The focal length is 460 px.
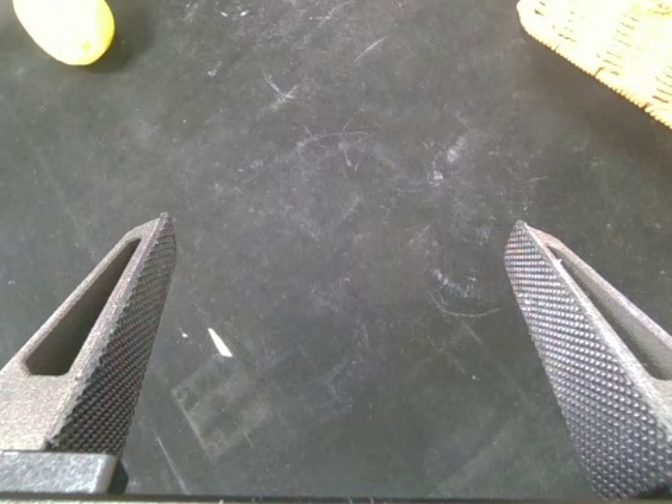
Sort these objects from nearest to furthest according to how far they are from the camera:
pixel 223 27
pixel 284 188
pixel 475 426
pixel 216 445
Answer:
pixel 475 426 < pixel 216 445 < pixel 284 188 < pixel 223 27

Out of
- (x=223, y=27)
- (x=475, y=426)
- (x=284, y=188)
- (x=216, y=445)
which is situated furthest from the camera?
(x=223, y=27)

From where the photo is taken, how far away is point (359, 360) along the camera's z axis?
25.3cm

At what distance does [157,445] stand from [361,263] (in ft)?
0.535

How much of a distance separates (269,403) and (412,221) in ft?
0.435

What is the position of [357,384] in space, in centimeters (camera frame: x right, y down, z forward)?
(1.2, 7.2, 24.9)

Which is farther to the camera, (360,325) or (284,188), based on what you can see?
(284,188)

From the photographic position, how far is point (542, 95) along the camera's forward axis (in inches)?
10.72

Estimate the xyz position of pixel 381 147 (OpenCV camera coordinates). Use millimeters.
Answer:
(28, -64, 284)

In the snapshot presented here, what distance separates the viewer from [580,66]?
0.889 ft

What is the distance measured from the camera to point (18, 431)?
0.073 meters

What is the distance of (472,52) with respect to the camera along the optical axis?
0.949ft

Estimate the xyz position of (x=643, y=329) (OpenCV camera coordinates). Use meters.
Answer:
(0.060, 0.015, 0.093)

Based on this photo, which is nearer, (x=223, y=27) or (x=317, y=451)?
(x=317, y=451)

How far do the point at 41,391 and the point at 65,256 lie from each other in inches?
10.77

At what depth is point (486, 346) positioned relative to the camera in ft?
0.792

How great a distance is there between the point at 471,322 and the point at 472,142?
0.106 metres

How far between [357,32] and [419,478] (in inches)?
10.86

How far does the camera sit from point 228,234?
29.0 cm

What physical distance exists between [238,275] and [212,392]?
0.072 metres

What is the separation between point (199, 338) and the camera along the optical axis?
0.275 m

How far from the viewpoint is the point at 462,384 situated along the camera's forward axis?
239 mm

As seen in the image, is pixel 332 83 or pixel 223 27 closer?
pixel 332 83
